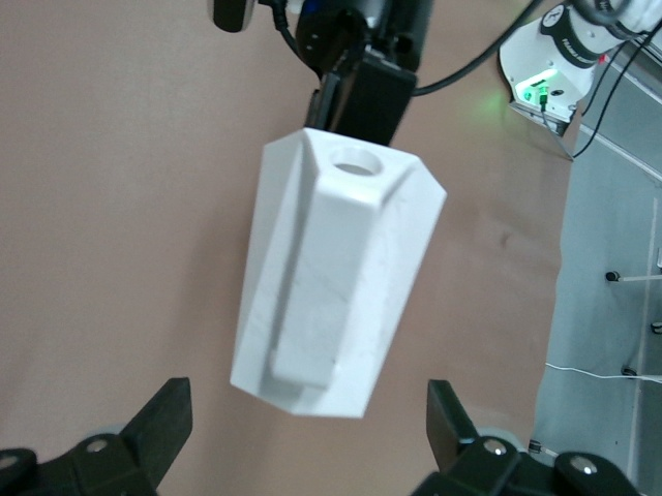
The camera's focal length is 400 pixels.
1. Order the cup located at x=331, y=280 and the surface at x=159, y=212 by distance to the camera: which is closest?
The cup located at x=331, y=280.
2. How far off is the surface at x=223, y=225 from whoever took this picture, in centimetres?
55.6 cm.
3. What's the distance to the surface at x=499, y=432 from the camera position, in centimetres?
72.2 cm.
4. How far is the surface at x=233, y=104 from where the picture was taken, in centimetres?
57.7 cm.
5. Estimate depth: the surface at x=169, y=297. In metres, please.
0.520 m.
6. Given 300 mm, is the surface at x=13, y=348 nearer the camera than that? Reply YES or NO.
NO.
